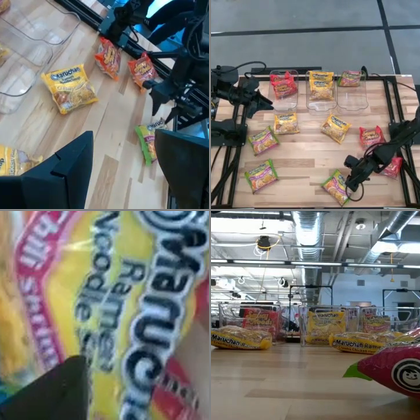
Q1. What's the distance from my viewpoint to the green-and-pink lime chili packet near (105, 249)? Use inches. Return JSON.
A1. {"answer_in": 4.9}

Q2. What's the distance from my viewpoint to point (94, 314)? Use inches. Return JSON.
A2. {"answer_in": 5.1}

Q3. What's the distance from my viewpoint to point (139, 392)? Use inches. Return JSON.
A3. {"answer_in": 5.0}

Q4. What's the distance from my viewpoint to point (46, 233)? Use inches. Return JSON.
A4. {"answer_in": 5.3}

Q5. What's the distance from my viewpoint to point (30, 416)? Use inches. Return JSON.
A5. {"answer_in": 2.9}

Q6. What's the distance from my viewpoint to point (103, 414)? Use inches. Return JSON.
A6. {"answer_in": 5.3}

Q7. Point (155, 262) is how far from the camera? Use inches. Return JSON.
A7. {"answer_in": 4.6}

